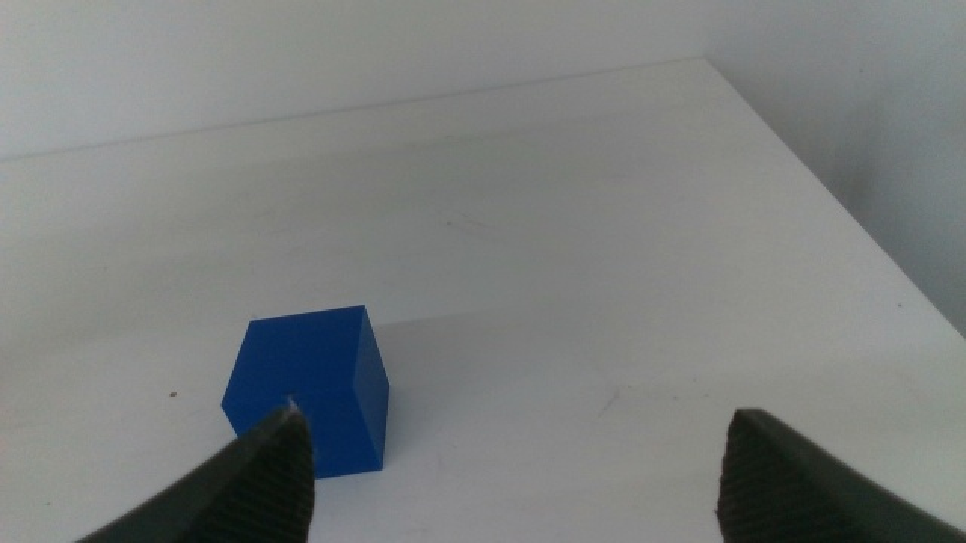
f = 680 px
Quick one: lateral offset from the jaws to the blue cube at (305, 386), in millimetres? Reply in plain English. The left-right offset of the blue cube at (305, 386) with respect to the end effector is 71mm to the left.
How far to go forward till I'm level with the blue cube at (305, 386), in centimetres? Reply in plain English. In the pointing direction, the distance still to close between the jaws and the blue cube at (305, 386) is 12.1cm.
